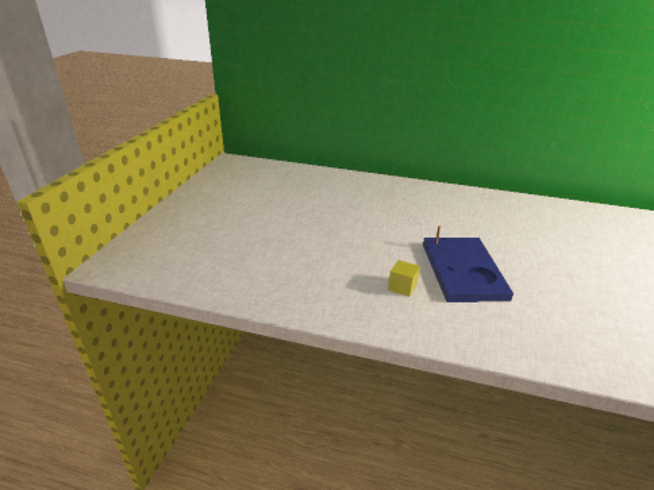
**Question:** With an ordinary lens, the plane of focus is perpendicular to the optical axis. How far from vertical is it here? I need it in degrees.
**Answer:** 32

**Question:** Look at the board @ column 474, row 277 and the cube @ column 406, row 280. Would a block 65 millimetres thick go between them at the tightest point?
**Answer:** no

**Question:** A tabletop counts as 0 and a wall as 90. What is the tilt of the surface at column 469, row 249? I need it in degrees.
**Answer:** 0

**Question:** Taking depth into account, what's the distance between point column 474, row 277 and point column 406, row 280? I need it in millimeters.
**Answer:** 144

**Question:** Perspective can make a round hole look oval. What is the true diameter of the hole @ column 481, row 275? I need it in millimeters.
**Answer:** 54

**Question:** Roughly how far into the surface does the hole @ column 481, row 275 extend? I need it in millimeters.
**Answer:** 11

